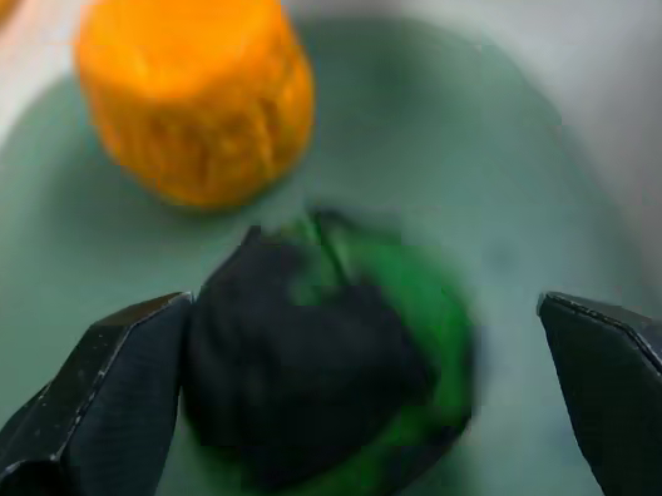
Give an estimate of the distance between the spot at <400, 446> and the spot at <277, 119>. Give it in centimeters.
About 9.8 cm, straight-line.
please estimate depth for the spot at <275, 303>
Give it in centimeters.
Close to 8.1 cm.
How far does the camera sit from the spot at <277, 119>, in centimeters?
About 14.5 cm from the camera.
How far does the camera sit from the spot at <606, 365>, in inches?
Looks like 3.0 in.
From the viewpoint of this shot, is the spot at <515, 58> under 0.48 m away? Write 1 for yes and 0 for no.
1
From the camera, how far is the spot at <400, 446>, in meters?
It's 0.083 m away.
